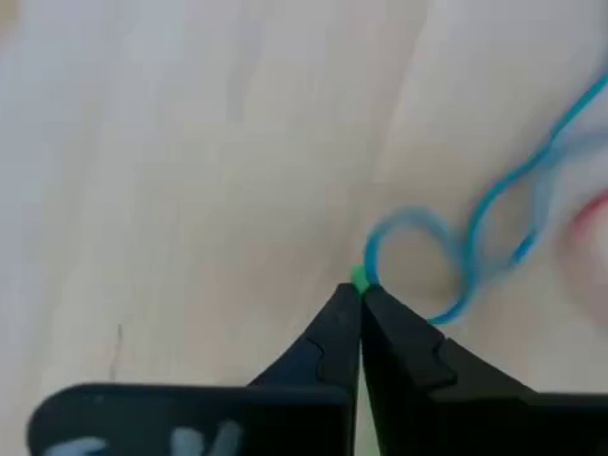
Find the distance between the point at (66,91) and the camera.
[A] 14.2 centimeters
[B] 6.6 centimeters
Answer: A
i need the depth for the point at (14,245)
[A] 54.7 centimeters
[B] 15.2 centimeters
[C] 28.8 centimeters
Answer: B
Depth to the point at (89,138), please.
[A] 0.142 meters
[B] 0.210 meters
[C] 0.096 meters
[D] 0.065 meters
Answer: A
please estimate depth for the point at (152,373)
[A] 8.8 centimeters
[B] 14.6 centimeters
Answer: B
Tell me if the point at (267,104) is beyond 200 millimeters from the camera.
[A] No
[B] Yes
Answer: A
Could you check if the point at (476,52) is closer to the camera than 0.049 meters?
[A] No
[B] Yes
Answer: A
